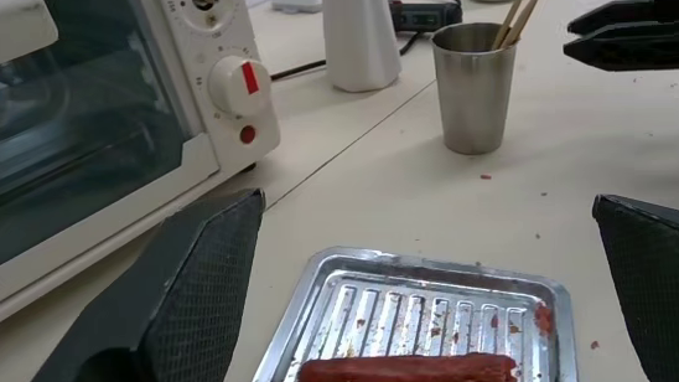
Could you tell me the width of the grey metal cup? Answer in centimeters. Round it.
Roughly 5 cm

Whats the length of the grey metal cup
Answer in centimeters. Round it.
Roughly 10 cm

